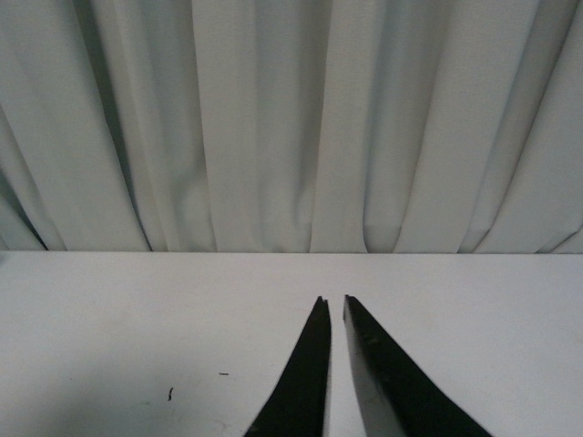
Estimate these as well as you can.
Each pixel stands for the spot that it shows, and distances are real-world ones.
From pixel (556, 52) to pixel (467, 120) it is 11.2 cm.
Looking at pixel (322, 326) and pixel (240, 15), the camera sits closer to pixel (322, 326).
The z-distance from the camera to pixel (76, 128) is 42.8 cm.
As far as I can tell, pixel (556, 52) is 38.7 cm from the camera.
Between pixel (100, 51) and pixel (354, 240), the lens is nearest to pixel (100, 51).
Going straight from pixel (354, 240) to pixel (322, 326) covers 46.0 cm.
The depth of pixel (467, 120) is 40.5 cm.
